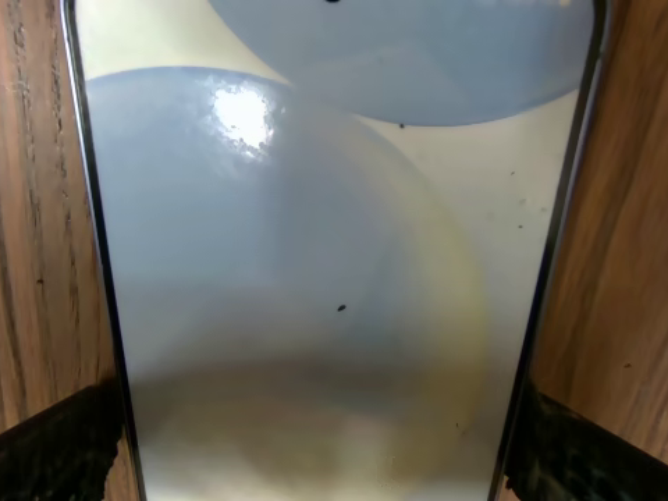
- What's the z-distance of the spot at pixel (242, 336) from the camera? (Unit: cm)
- 7.9 cm.
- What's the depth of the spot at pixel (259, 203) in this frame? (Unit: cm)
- 7.0 cm.
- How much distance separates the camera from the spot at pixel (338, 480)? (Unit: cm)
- 9.1 cm.
